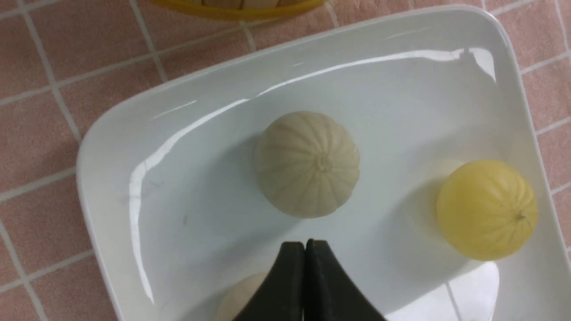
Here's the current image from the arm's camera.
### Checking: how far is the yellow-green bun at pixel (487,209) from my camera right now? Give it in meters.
Approximately 0.202 m.

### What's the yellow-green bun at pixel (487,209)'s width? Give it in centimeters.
Approximately 5.1 cm.

